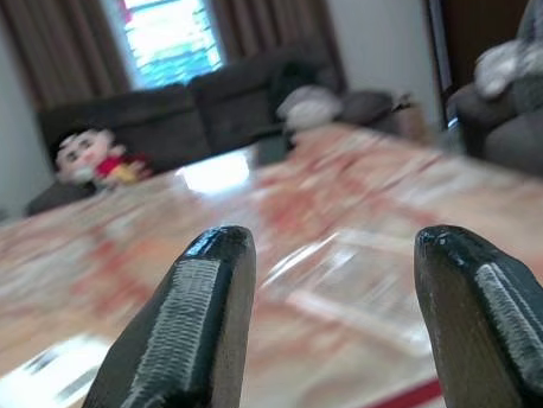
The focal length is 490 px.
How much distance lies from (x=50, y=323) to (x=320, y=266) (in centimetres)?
27.9

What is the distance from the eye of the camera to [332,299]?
0.40 m

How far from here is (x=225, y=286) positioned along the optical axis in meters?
0.07

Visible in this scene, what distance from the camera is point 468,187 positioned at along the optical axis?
21.65 inches

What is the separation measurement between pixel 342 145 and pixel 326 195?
26.8 cm

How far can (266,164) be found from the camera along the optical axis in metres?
0.91

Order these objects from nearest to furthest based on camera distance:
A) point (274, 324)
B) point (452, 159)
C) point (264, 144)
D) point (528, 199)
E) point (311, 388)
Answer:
point (311, 388)
point (274, 324)
point (528, 199)
point (452, 159)
point (264, 144)

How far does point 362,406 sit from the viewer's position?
0.932 ft

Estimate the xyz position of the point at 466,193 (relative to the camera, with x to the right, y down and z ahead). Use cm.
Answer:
(22.1, -1.1, 53.6)

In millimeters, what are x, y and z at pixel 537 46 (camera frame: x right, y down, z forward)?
(294, -173, 518)

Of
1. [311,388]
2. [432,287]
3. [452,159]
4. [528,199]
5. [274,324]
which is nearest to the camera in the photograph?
[432,287]

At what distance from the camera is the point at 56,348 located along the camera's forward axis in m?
0.43

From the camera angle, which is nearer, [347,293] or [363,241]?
[347,293]

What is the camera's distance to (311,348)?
1.151 feet

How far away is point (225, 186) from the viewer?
84.3 centimetres

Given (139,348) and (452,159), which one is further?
(452,159)

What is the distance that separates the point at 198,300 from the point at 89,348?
39.4cm

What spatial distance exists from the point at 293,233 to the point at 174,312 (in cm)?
49.6

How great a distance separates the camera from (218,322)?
0.07m

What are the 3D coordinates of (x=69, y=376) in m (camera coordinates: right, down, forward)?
(-0.155, 0.133, 0.380)

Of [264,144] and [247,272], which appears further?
[264,144]

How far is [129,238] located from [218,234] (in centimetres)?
66.4
